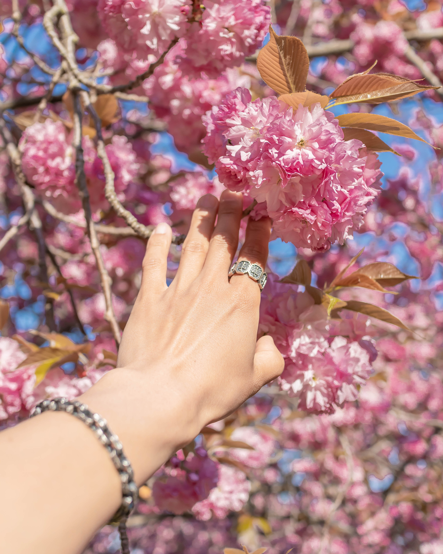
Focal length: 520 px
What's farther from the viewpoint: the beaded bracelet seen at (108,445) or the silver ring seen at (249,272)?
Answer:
The silver ring.
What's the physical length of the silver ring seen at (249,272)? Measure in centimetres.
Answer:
Around 2.4 cm.
